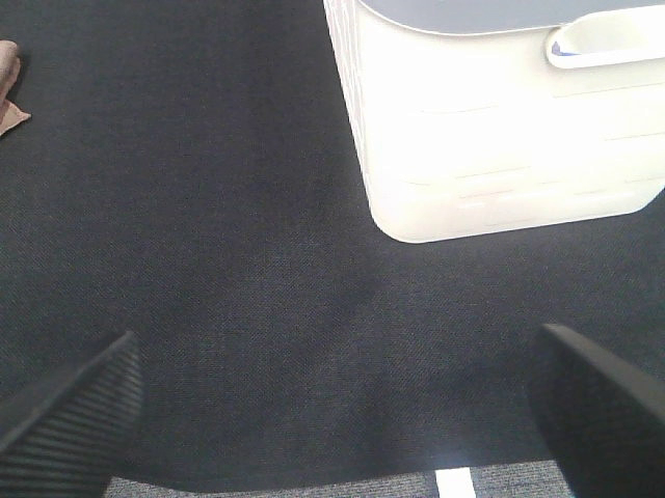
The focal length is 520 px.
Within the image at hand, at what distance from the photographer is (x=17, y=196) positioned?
424mm

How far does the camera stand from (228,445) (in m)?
0.312

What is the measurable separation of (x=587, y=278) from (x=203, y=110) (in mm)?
347

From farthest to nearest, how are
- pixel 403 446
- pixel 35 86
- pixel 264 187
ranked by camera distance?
pixel 35 86
pixel 264 187
pixel 403 446

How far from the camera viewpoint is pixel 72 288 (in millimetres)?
374

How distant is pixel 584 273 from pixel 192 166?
0.315 m

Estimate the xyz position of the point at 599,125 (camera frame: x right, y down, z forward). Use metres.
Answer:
(0.144, -0.057, 0.283)

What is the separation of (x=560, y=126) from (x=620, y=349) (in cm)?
15.9

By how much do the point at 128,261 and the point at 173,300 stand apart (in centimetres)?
5.0

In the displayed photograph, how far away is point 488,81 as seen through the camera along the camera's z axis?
242 mm

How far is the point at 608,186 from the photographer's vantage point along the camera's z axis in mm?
342

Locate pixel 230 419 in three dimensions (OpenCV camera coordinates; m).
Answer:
(-0.063, 0.116, 0.320)

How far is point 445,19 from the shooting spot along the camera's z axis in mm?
210

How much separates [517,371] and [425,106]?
0.186 m

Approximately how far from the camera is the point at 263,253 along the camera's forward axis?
38.7 centimetres

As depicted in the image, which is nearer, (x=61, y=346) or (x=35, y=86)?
(x=61, y=346)

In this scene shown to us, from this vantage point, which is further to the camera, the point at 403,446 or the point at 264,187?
the point at 264,187

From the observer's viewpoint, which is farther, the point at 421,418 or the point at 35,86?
the point at 35,86

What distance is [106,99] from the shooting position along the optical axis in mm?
486

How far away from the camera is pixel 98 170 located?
0.438 m

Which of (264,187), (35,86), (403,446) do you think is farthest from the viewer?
(35,86)

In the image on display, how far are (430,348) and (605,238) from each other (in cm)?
16.0

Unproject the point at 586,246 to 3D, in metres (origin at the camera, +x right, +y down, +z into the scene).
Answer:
(0.186, 0.011, 0.383)
